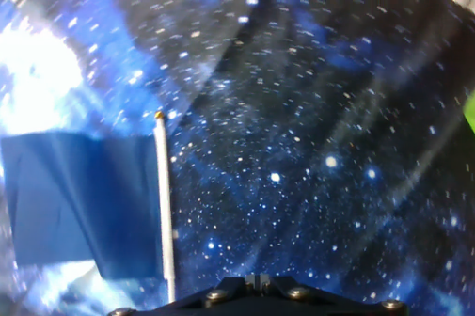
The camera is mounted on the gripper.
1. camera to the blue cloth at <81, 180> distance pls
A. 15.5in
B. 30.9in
A
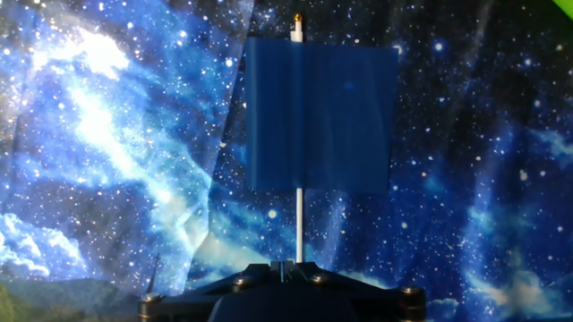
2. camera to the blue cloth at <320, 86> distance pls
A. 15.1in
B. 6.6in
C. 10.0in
A
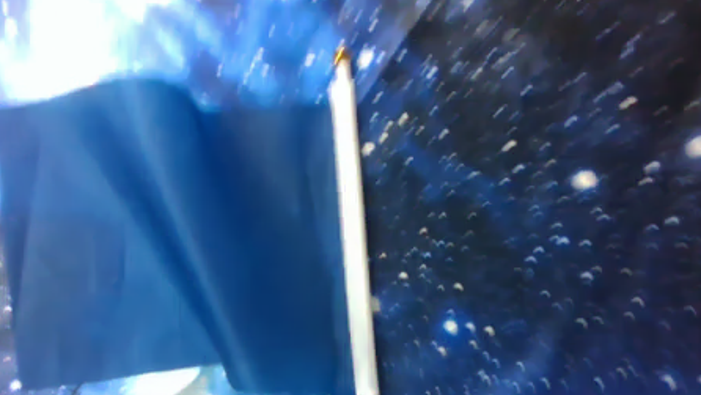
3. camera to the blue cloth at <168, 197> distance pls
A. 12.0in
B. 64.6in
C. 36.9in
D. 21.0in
A
